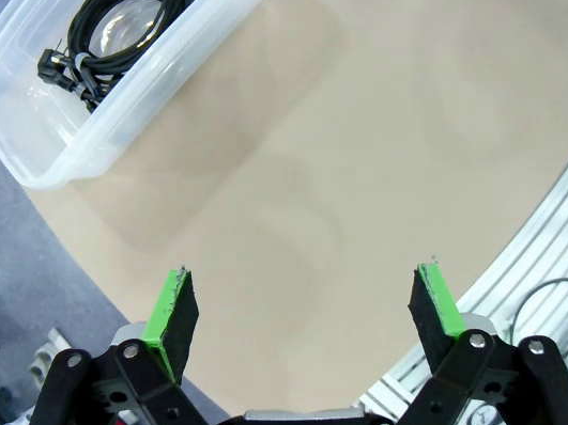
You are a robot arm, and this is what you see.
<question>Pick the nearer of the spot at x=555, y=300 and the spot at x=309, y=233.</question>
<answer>The spot at x=309, y=233 is nearer.</answer>
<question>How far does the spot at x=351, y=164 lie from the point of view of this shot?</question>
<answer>The spot at x=351, y=164 sits about 15.2 in away.</answer>
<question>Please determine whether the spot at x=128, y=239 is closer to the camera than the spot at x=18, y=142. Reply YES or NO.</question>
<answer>NO</answer>
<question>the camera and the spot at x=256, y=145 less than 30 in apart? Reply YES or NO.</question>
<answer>YES</answer>
